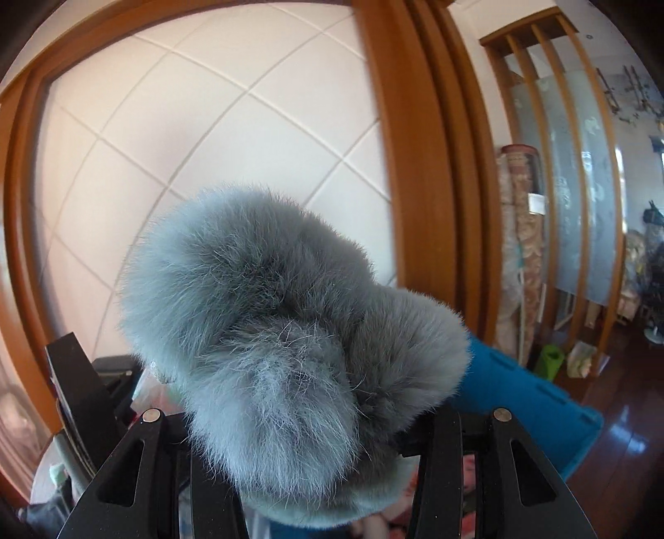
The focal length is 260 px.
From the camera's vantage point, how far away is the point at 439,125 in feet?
2.249

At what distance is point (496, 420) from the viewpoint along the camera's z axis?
0.060 meters

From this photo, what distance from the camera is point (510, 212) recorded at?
0.893 metres

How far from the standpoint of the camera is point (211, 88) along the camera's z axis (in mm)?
617

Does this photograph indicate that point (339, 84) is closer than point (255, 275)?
No

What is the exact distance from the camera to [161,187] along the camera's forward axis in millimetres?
664

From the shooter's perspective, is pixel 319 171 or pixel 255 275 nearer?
pixel 255 275

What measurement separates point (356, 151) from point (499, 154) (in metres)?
0.753

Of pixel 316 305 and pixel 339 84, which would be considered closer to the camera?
pixel 316 305

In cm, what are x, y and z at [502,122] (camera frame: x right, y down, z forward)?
(95.4, -87.5, 93.7)

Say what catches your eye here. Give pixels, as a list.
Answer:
- plush (287, 332)

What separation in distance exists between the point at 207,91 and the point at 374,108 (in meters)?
0.597

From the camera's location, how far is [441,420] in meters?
0.065

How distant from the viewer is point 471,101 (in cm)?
69.0

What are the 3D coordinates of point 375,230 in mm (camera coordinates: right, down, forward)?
(173, -185, 882)

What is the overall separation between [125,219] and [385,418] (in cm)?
94.3

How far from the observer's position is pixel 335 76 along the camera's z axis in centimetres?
70.5

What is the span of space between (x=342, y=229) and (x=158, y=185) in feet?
2.124
